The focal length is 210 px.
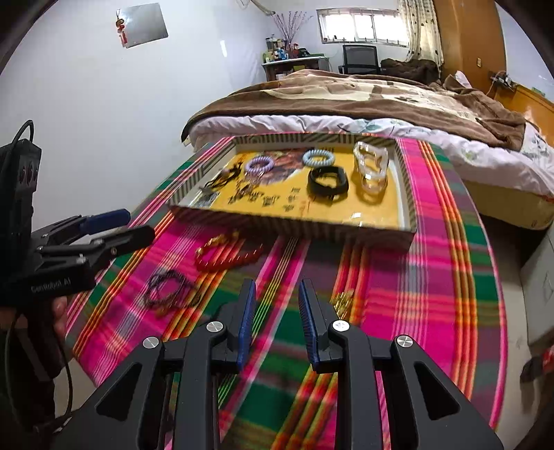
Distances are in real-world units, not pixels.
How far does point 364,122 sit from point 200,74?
1608mm

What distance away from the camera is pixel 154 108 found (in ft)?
3.810

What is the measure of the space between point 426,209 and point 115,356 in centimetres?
42.5

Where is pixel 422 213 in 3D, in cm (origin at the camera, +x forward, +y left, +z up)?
(22.5, -18.8, 2.4)

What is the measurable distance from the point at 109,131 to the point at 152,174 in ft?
1.576

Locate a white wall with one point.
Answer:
(104, 121)

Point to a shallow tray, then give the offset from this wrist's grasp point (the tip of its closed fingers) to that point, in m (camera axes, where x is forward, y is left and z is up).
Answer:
[294,225], offset (0.091, -0.019, 0.044)

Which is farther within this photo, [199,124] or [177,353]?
[199,124]

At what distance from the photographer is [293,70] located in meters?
2.116

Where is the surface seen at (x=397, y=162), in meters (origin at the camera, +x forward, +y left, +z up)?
(0.288, -0.196, 0.112)

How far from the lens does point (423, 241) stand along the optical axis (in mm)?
199

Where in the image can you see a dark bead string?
(170, 294)

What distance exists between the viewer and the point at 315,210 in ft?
0.852

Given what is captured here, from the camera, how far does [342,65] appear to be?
1.962m

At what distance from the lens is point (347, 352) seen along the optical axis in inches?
2.46

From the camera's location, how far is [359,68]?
1.867 m

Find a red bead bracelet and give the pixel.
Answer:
(225,256)

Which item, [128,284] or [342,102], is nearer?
[128,284]

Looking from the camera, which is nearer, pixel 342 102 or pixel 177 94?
pixel 342 102

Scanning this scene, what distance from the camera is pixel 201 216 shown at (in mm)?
272

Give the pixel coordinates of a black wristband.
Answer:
[327,180]

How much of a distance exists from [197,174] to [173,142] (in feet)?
4.542
